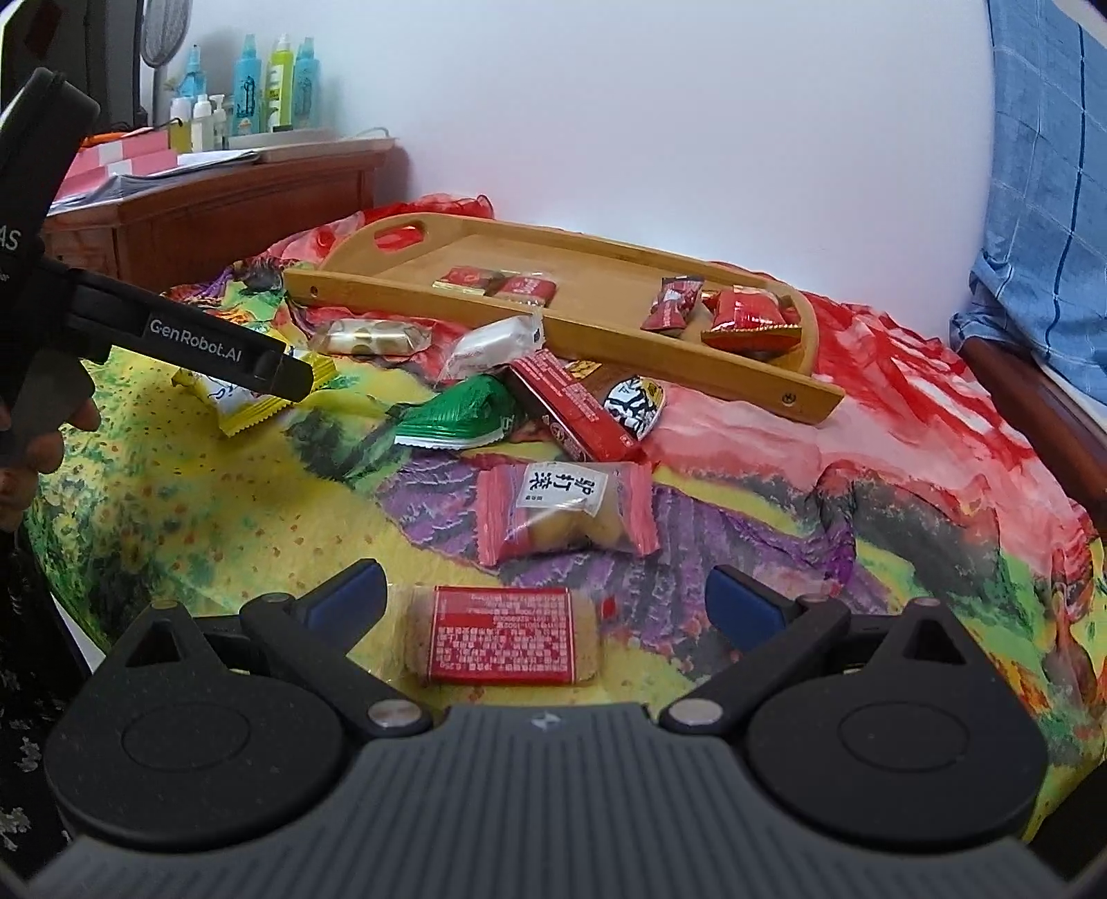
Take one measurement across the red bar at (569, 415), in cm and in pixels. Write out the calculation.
Actual size ≈ 2.6 cm
Endpoints: (551, 433), (591, 394)
Size in the image = sqrt((591 - 551)^2 + (433 - 394)^2) = 56 px
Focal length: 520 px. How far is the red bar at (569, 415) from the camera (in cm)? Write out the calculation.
Depth = focal length * actual size / size in the image = 520 * 2.6 / 56 = 24.1 cm
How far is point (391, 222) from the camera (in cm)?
42.0
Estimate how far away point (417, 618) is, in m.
0.159
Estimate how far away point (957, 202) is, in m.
0.522
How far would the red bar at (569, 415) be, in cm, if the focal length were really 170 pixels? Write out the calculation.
Depth = focal length * actual size / size in the image = 170 * 2.6 / 56 = 7.9 cm
